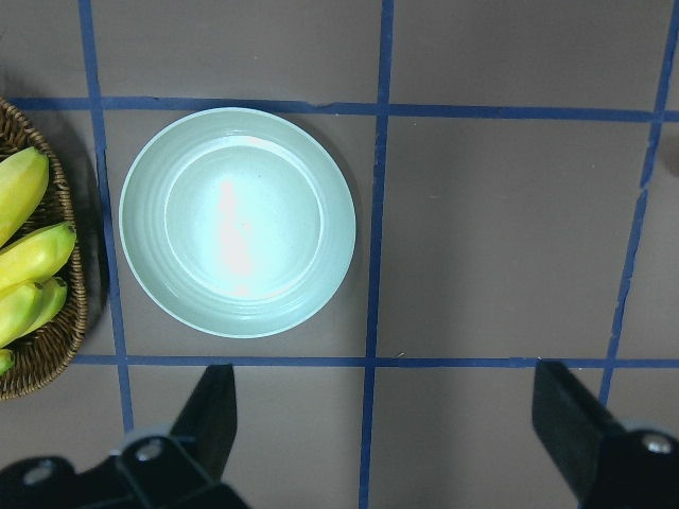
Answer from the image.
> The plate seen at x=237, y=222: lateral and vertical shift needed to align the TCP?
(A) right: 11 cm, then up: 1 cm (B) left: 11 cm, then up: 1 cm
B
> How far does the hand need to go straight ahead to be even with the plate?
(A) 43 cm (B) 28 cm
B
